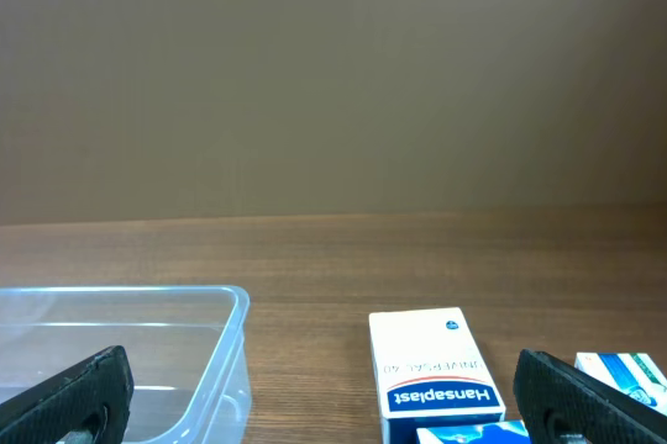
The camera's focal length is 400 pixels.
- Quick check: does the box at (434,384) need to move right to match the stationary gripper's horizontal position?
- No
- The container at (20,332) is the destination. Which way should the box at (434,384) be pushed: left or right?
- Left
- In the camera frame, which vertical direction should the end effector take to move away from the box at (434,384): up or down?
- Up
